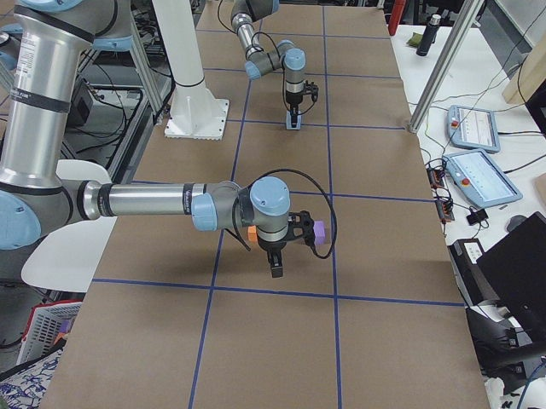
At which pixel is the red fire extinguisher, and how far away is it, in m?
(397, 13), 2.002 m
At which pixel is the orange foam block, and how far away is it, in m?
(252, 238), 1.099 m
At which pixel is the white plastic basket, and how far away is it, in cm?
(42, 328), 160.9 cm
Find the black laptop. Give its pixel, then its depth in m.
(515, 267), 0.865 m
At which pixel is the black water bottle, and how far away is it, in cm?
(429, 37), 191.2 cm
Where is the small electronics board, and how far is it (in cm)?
(443, 198), 130.0 cm
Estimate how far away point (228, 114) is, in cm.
149.3
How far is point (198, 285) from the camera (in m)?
1.02
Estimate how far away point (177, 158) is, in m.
1.35
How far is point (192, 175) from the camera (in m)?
1.28
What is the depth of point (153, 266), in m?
1.06
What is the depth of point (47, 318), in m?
1.65
